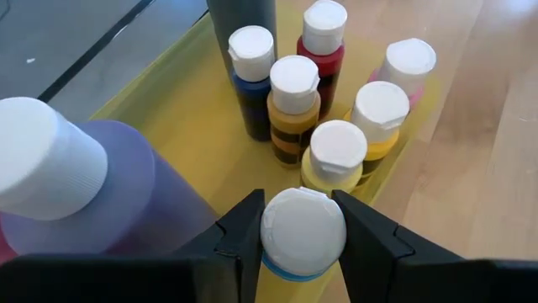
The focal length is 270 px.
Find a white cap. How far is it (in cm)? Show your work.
Pixel: (53, 158)
Opposite edges: (53, 110), (53, 219)
Size in pixels = 219 − 110 = 109 px
Real size ≈ 2.8 cm
Depth = focal length × real size ÷ size in pixels = 270 × 2.8 ÷ 109 = 6.9 cm
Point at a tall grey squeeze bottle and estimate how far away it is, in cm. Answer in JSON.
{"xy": [236, 13], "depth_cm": 17.8}
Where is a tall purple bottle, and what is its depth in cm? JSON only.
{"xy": [97, 199], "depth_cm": 7.9}
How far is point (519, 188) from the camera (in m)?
0.21
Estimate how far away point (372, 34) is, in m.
0.29
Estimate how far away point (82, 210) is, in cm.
7.7
